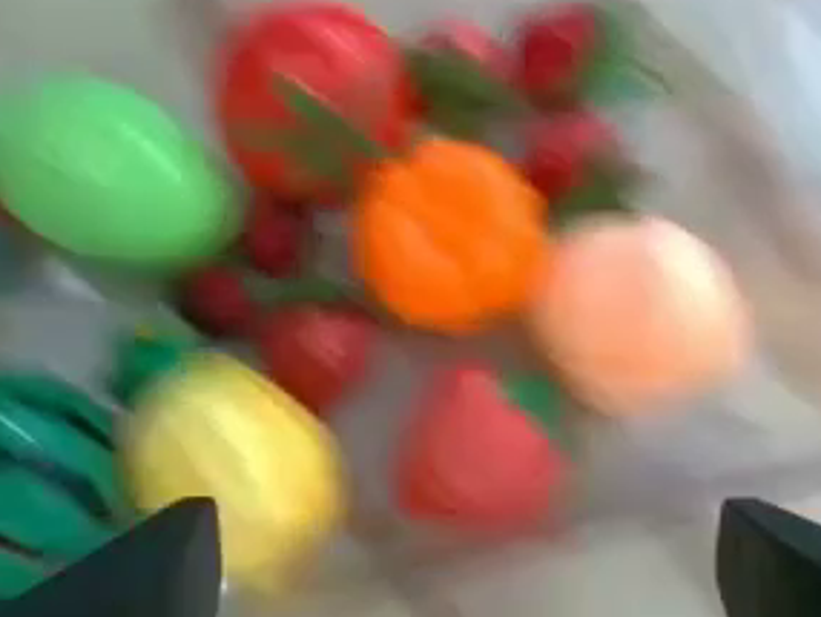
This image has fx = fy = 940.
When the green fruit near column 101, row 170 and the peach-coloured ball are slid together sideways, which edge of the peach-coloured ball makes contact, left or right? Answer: Left.
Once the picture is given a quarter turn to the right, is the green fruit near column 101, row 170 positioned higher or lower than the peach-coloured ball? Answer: Higher.
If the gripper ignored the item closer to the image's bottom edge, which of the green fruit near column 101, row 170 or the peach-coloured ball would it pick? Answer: The green fruit.
